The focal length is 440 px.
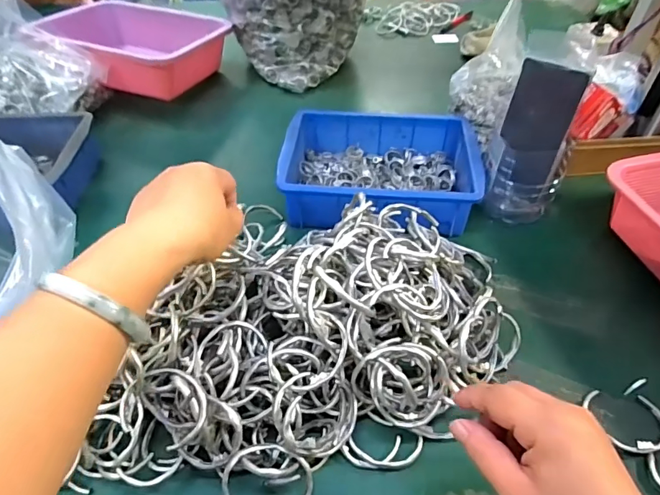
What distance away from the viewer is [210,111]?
770 mm

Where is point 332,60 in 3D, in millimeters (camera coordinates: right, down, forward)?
(5, -342, 812)

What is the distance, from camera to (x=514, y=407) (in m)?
0.26

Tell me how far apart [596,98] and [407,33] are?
19.86 inches

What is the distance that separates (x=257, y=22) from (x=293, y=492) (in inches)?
28.24

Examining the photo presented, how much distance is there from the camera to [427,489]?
0.36 m

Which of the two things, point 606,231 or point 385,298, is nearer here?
point 385,298

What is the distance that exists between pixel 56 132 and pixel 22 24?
0.22 m

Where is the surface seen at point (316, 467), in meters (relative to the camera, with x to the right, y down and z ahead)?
(-0.011, 0.181, 0.367)

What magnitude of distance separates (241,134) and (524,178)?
0.44 meters

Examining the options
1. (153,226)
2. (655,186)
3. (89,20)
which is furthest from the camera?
(89,20)

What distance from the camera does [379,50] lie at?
0.94 m

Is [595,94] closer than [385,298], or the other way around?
[385,298]

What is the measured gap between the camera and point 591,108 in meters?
0.56

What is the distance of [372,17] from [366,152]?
53.3 cm

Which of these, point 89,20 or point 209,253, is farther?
point 89,20

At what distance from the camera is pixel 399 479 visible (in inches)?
14.24

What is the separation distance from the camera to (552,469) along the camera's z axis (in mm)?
235

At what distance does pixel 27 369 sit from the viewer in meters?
0.21

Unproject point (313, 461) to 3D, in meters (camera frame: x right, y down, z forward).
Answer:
(-0.013, 0.179, 0.370)

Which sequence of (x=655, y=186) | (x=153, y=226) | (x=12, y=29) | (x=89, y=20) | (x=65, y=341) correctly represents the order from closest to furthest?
(x=65, y=341), (x=153, y=226), (x=655, y=186), (x=12, y=29), (x=89, y=20)

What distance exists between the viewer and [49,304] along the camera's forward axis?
228 mm
